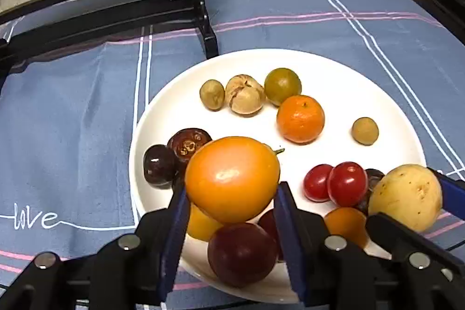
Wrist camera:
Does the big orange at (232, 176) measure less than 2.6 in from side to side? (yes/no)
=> Yes
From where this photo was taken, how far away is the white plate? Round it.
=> 11 in
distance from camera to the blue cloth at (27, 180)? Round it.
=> 9 in
